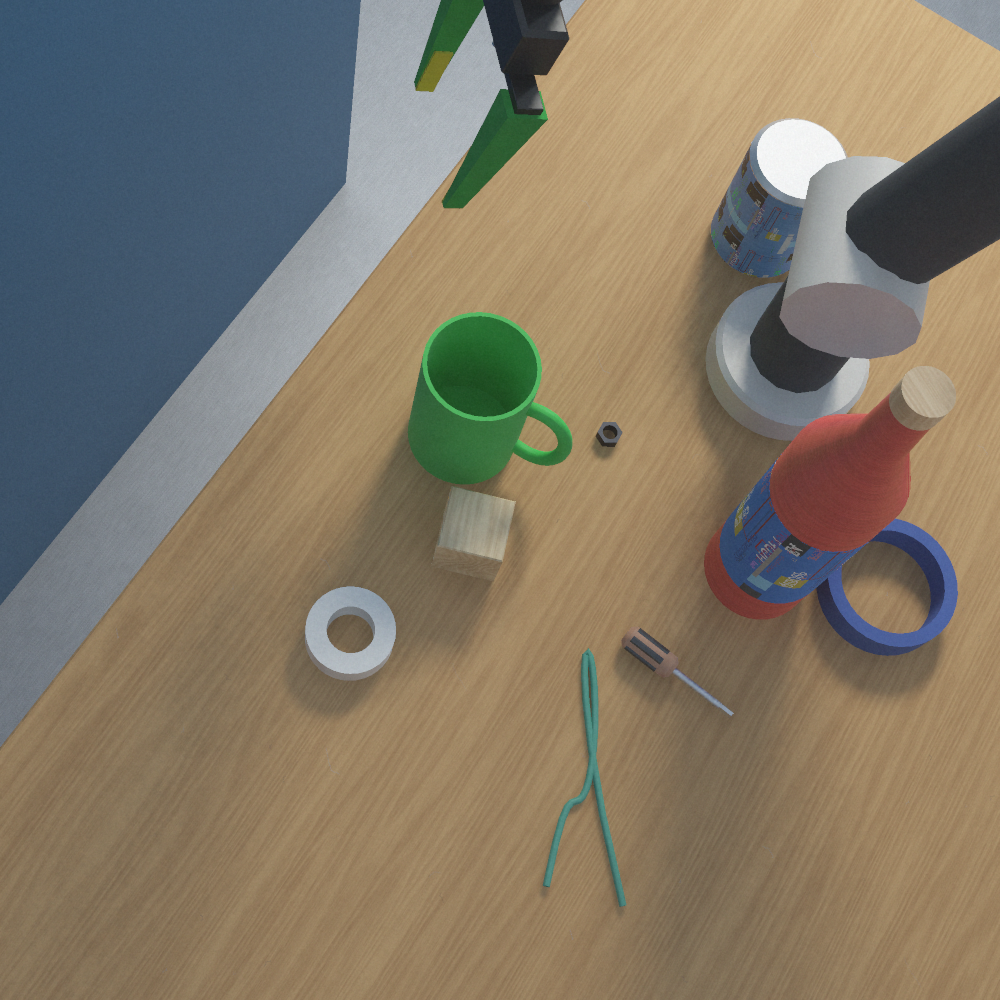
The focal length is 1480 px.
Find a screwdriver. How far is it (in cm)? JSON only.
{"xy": [663, 662], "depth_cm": 100.3}
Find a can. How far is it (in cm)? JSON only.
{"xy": [771, 196], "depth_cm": 104.4}
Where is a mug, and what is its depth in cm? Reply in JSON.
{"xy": [481, 384], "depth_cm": 106.2}
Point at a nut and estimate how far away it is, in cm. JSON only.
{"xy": [612, 428], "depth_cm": 107.3}
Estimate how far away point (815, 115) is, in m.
1.204
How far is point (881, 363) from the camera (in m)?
1.130
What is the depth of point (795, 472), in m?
0.873
